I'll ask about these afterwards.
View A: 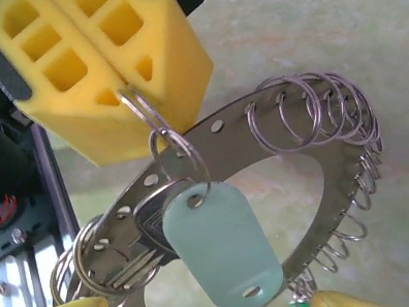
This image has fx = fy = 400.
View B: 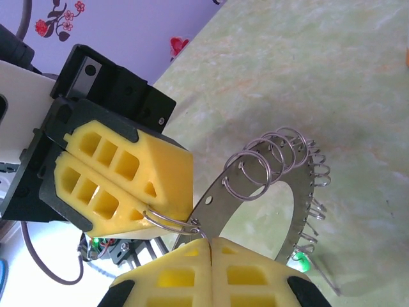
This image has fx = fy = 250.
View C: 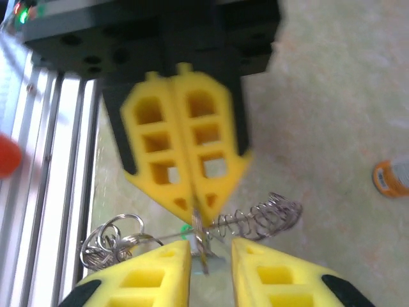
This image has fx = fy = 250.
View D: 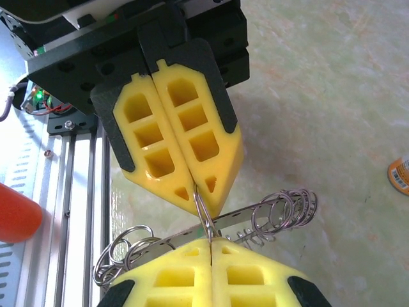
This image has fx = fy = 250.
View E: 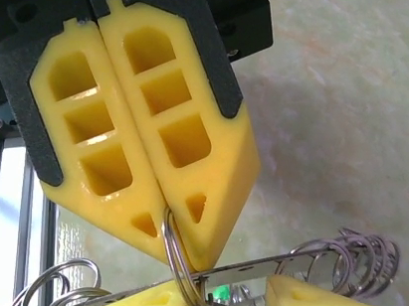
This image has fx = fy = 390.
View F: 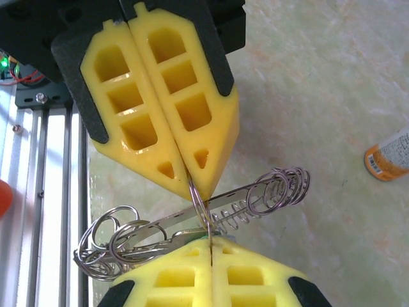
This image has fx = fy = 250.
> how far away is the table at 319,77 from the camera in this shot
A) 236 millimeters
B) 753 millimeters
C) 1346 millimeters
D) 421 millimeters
D) 421 millimeters
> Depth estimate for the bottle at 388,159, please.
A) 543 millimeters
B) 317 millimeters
B) 317 millimeters
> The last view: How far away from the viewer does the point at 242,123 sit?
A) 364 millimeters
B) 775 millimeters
A) 364 millimeters
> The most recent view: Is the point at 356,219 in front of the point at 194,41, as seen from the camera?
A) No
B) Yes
A) No
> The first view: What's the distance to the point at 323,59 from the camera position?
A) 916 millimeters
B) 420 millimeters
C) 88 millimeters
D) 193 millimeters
B) 420 millimeters
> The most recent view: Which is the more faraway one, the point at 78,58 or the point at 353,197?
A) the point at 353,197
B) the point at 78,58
A) the point at 353,197
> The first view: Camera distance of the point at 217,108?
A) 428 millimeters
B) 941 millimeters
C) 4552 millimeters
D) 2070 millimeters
A) 428 millimeters
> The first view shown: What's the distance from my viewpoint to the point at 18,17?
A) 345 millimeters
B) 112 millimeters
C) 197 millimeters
B) 112 millimeters
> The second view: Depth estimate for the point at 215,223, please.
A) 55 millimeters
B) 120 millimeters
B) 120 millimeters
